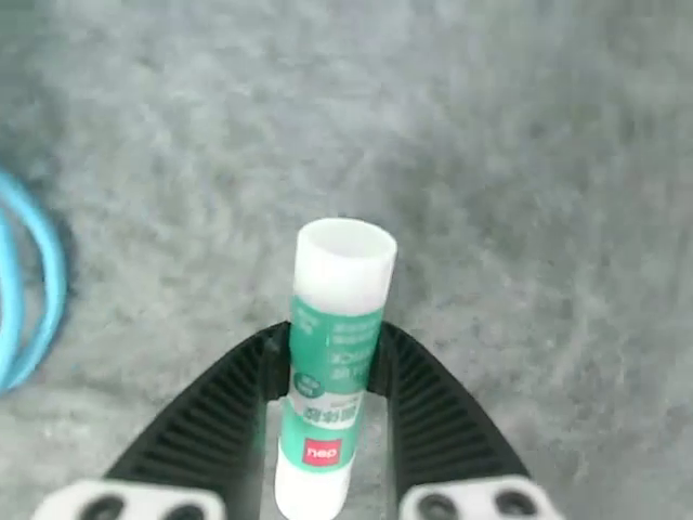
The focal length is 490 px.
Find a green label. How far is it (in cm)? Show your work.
Location: (332, 347)
Opposite edges: (291, 382), (363, 393)
Size in the image = √((363 - 291)² + (393 - 382)²) = 73 px
Actual size ≈ 1.9 cm
Distance = focal length × actual size / size in the image = 490 × 1.9 / 73 = 12.8 cm
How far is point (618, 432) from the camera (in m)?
0.17
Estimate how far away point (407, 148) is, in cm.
15.2
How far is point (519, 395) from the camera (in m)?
0.17
